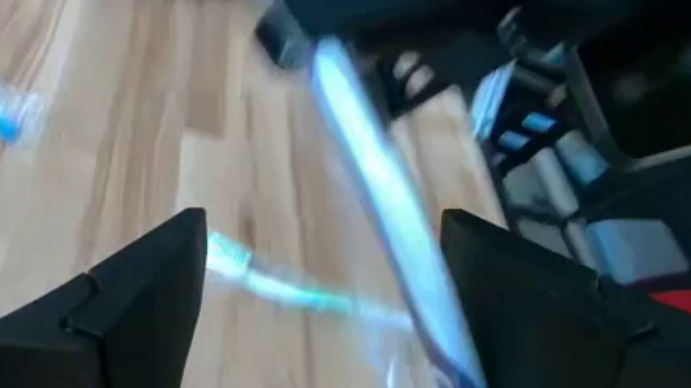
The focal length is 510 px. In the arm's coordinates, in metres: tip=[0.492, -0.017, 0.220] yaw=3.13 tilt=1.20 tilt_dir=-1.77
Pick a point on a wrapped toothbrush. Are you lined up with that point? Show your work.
Wrapped toothbrush: at (365, 162)
Where the gripper would land if it went straight down: (321, 239)
Offset right in the picture ≈ 0.001 m
Offset up in the picture ≈ 0.008 m
Picture right, in the arm's axes = (cos(yaw), sin(yaw)) = (cos(3.13), sin(3.13)) = (-1.000, 0.012)
Picture up, in the arm's axes = (-sin(yaw), cos(yaw)) = (-0.012, -1.000)
Move = offset right × picture right + offset up × picture up = 0.001 × (-1.000, 0.012) + 0.008 × (-0.012, -1.000) = (-0.001, -0.008) m
New position = tip + move = (0.492, -0.017) + (-0.001, -0.008) = (0.491, -0.025) m
Length of the move = √((-0.001)² + (-0.008)²) = 0.008 m
Lined up (within 0.02 m)? 0.008 < 0.02, so yes
